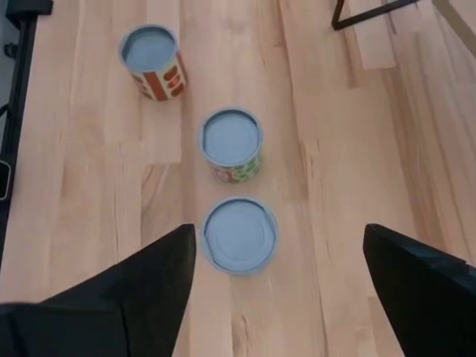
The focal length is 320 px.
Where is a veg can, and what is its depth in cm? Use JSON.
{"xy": [240, 235], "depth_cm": 26.8}
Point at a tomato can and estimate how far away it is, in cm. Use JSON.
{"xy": [151, 59], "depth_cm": 35.4}
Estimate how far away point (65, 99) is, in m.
0.398
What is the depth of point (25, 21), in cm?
43.4
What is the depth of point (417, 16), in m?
0.430
